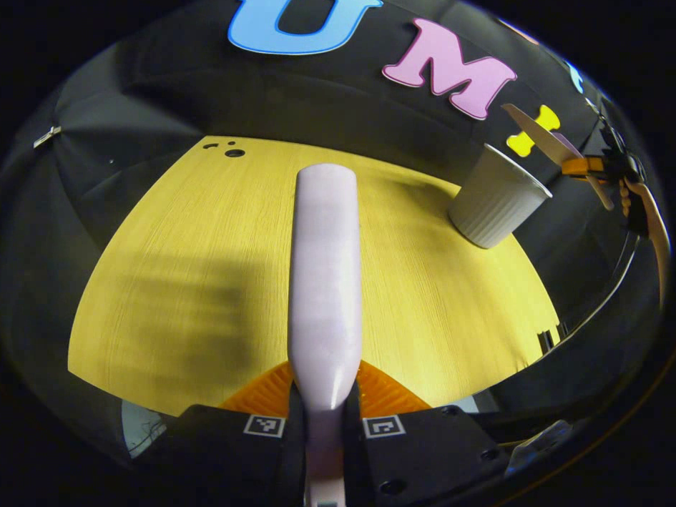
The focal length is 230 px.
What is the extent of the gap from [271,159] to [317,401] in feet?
1.827

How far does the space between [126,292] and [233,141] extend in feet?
1.743

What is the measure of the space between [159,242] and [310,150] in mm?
480

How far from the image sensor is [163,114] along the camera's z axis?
1.146ft

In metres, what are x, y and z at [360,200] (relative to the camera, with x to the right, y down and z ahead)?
(0.048, -0.128, 0.477)

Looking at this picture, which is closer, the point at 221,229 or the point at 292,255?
the point at 292,255

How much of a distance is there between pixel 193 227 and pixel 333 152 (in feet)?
1.533

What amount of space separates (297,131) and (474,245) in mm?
584

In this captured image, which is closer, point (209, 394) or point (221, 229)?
point (209, 394)

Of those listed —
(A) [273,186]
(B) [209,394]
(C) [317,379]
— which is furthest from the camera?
(A) [273,186]

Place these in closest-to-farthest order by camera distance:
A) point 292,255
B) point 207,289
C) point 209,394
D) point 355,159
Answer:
point 292,255
point 209,394
point 207,289
point 355,159

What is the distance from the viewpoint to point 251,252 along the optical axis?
1.035ft

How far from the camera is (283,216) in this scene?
381mm

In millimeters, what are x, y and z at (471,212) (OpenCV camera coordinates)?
(324, -112, 480)

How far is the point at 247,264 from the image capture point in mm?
301

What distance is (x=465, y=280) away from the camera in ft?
1.350

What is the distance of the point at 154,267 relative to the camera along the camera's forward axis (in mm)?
248

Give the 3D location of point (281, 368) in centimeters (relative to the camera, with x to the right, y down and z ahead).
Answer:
(-3.2, 7.8, 11.7)

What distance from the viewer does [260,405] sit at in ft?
0.261

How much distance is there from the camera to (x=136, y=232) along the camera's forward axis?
269 millimetres

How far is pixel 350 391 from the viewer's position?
9.8cm

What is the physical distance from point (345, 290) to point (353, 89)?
592mm

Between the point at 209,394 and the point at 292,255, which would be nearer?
the point at 292,255
